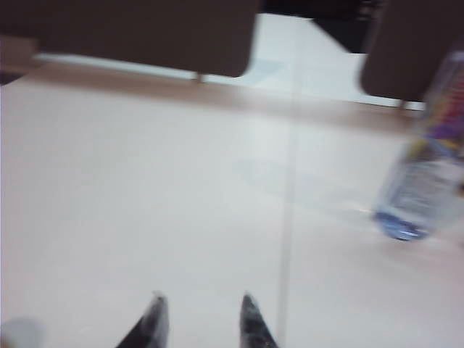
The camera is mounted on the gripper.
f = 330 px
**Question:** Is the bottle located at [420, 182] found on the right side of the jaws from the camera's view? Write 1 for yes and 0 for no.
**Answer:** 1

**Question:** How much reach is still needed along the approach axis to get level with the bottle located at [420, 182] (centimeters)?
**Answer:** 21.5

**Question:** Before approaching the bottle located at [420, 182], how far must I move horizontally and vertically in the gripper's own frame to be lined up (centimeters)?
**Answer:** right 18.6, down 9.6

